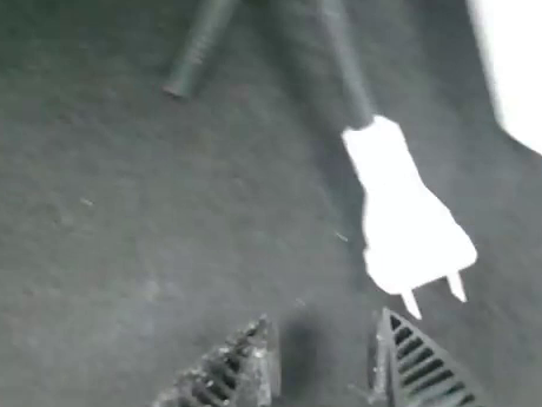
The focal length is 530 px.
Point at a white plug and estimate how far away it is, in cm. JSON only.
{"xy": [416, 245], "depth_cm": 13.6}
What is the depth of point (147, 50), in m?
0.116
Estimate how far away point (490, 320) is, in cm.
15.2
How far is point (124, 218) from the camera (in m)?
0.131
